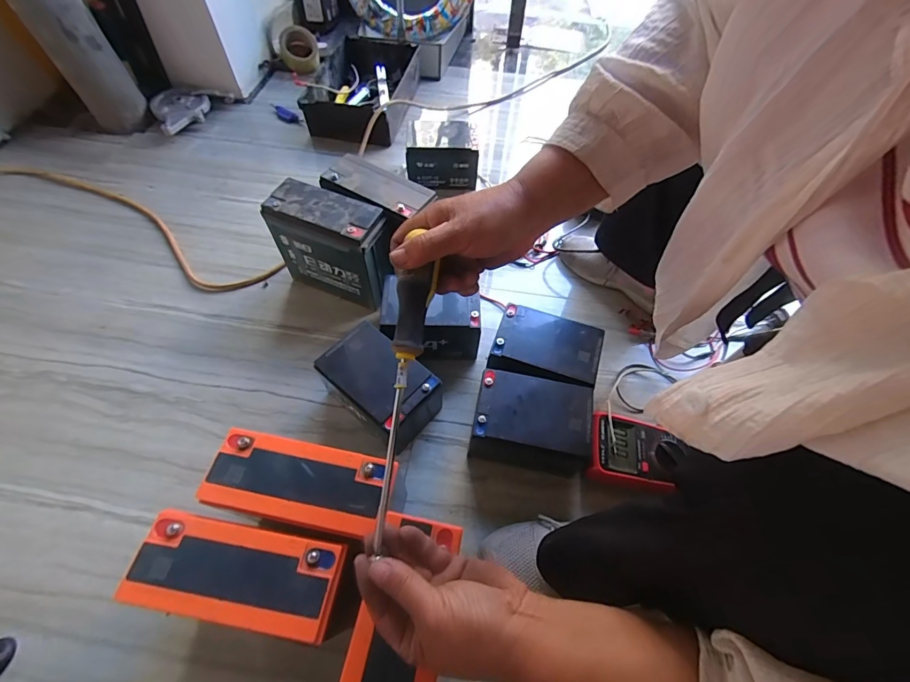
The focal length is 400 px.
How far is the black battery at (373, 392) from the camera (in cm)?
59.1
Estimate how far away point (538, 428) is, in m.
0.518
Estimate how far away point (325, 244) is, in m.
0.648
